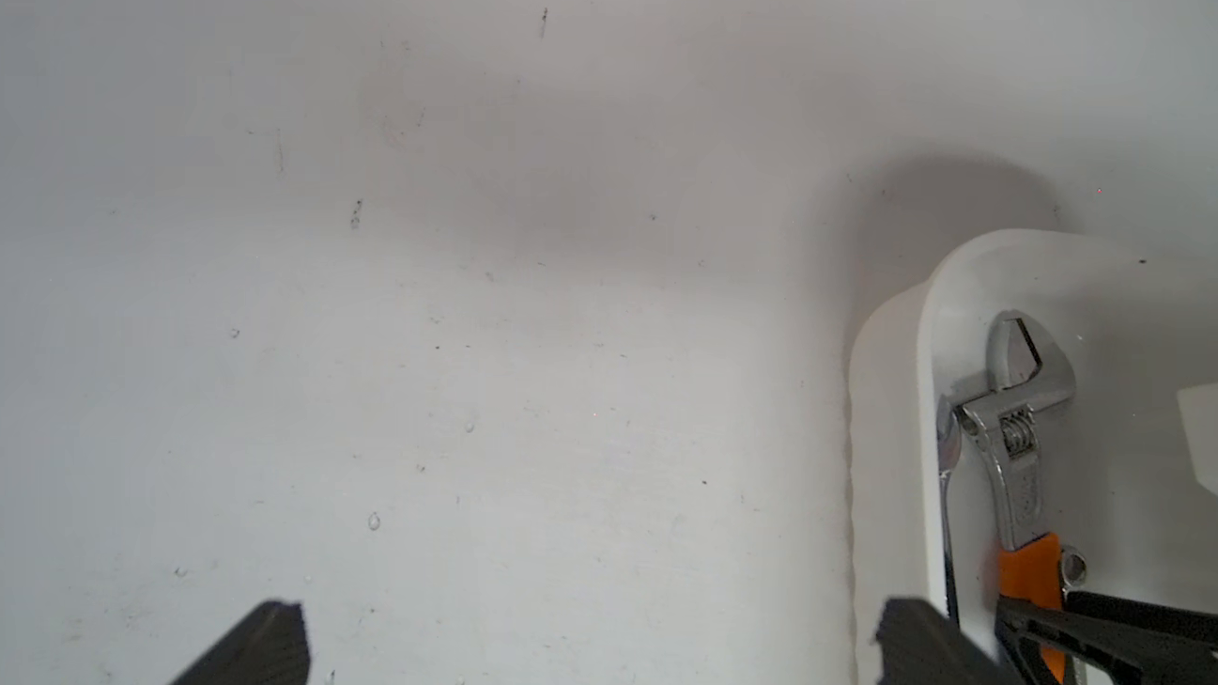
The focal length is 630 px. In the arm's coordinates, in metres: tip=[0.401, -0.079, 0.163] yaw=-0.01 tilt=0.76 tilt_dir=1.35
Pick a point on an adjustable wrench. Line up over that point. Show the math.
Adjustable wrench: pixel (1017, 457)
Spot straight below the gripper: (519, 522)
Error right in the picture ≈ 0.215 m
Error up in the picture ≈ 0.021 m
Picture right, in the arm's axes = (cos(yaw), sin(yaw)) = (cos(-0.01), sin(-0.01)) = (1.000, -0.010)
Picture up, in the arm's axes = (-sin(yaw), cos(yaw)) = (0.010, 1.000)
Move = error right × picture right + error up × picture up = 0.215 × (1.000, -0.010) + 0.021 × (0.010, 1.000) = (0.215, 0.019) m
Target = tip + move = (0.401, -0.079) + (0.215, 0.019) = (0.616, -0.060) m
Length of the move = √(0.215² + 0.019²) = 0.216 m
Lined up before moving (within 0.02 m)? 0.216 ≥ 0.02, so no
